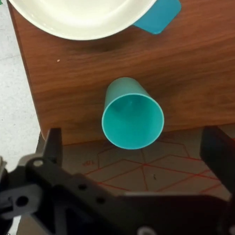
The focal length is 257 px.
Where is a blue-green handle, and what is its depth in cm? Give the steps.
Position in the image: (160, 12)
Opposite edges: (152, 5), (170, 21)
Apparent size = sqrt((170 - 152)**2 + (21 - 5)**2) = 24 px
True size ~ 1.8 cm
Distance = focal length * true size / apparent size = 257 * 1.8 / 24 = 19.3 cm
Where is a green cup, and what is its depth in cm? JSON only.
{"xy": [133, 121], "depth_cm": 24.9}
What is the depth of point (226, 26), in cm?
24.1
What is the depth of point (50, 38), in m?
0.253
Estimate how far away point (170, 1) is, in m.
0.182
